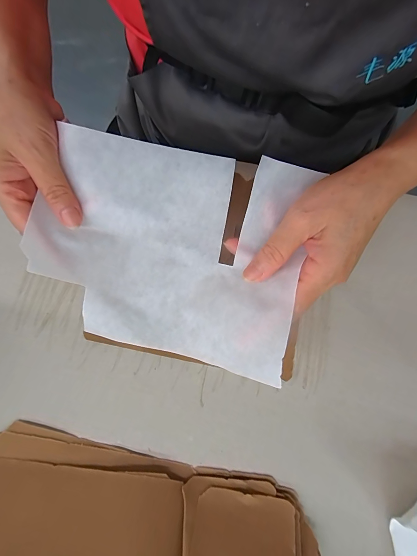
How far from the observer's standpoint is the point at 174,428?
24.5cm

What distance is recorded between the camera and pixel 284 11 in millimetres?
171

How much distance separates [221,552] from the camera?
204mm

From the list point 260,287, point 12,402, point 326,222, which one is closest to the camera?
point 326,222

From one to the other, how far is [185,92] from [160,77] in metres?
0.037

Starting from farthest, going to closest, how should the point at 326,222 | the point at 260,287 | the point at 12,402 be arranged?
the point at 12,402 > the point at 260,287 > the point at 326,222

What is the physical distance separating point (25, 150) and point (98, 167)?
0.051 metres

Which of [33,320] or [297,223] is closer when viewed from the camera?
[297,223]

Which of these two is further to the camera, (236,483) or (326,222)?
(236,483)

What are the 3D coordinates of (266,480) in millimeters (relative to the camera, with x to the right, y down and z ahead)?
(48, 166, 234)

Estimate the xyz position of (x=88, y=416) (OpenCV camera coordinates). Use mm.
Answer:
(-104, 119, 247)

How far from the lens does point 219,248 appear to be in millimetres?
246

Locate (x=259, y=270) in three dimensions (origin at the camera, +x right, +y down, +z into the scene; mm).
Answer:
(39, -6, 220)

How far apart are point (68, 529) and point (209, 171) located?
0.293 meters

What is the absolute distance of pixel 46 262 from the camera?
22.7 cm

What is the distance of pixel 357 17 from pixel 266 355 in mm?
221

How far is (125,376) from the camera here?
0.254 meters

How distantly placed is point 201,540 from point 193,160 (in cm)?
29.5

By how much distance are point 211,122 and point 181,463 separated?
1.062 ft

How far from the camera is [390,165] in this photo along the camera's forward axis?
0.637ft

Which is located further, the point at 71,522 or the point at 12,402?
the point at 12,402

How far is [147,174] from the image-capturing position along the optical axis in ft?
0.793

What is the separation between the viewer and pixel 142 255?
0.255 m
